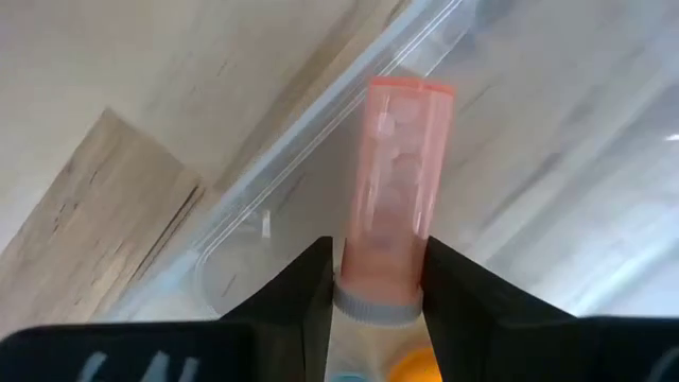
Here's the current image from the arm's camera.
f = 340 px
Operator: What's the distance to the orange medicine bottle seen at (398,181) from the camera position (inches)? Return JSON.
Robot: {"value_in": 3.4}
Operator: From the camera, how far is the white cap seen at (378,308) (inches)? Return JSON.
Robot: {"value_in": 3.4}
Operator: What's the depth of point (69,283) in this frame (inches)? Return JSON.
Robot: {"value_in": 4.7}
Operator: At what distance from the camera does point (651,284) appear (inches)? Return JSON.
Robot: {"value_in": 5.3}
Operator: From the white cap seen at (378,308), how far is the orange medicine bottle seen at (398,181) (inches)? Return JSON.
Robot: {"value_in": 1.3}
